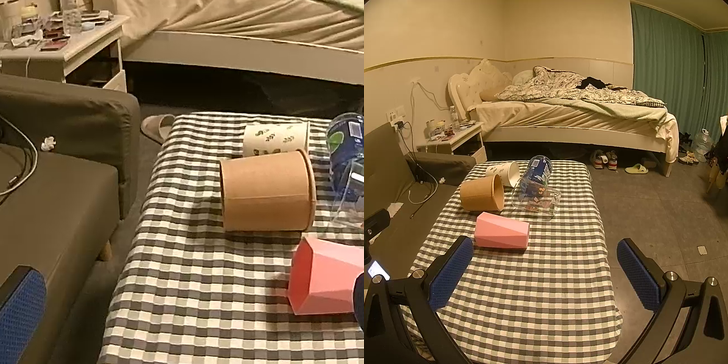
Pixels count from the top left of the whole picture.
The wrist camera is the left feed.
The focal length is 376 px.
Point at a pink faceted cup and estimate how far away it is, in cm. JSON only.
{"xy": [334, 280], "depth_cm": 27.7}
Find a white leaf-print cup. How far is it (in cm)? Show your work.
Pixel: (277, 137)
Edge pixels: (242, 140), (307, 138)
Size in the image = sqrt((307 - 242)^2 + (140 - 138)^2) = 65 px
True size: about 8.0 cm
Depth = focal length * true size / size in the image = 376 * 8.0 / 65 = 46.3 cm
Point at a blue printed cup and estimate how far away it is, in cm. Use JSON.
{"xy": [353, 143], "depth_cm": 42.1}
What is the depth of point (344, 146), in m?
0.428
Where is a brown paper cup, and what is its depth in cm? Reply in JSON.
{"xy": [268, 189], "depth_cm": 34.8}
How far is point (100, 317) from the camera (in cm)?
84.3
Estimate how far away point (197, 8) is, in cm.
138.6
